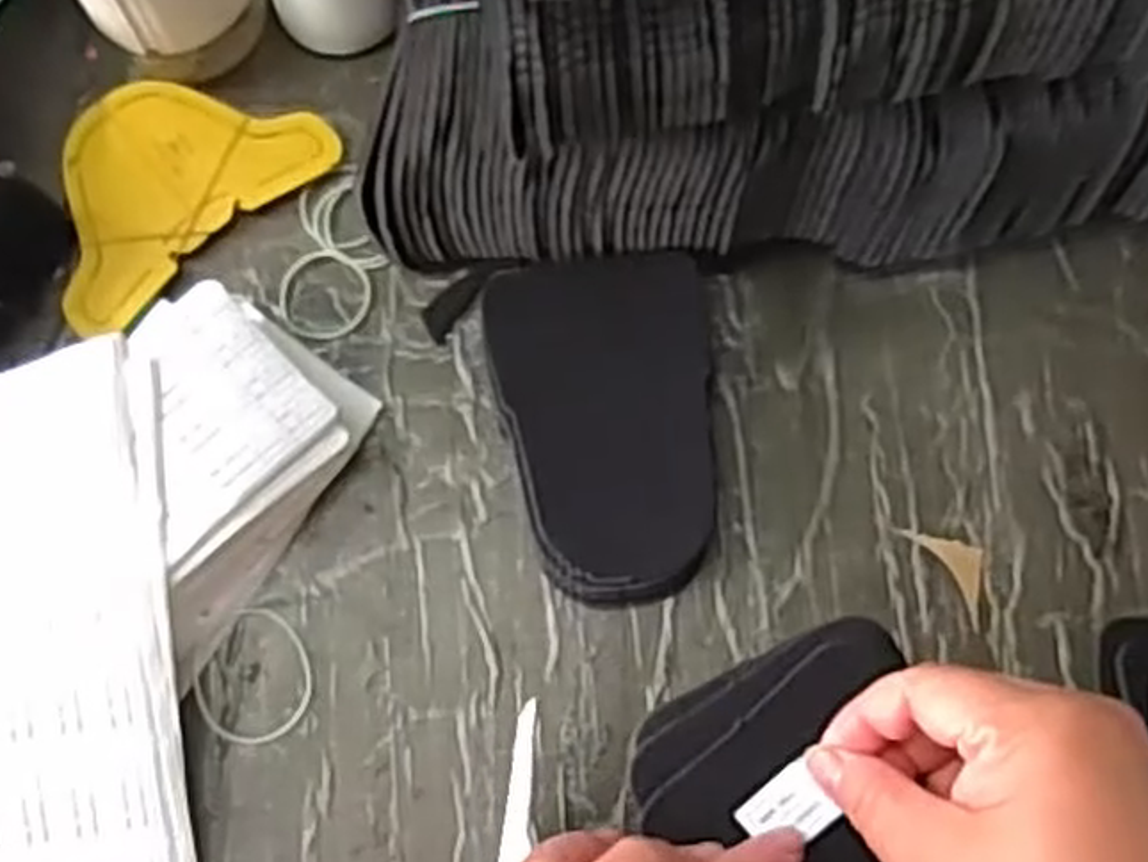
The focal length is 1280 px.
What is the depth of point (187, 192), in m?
0.586
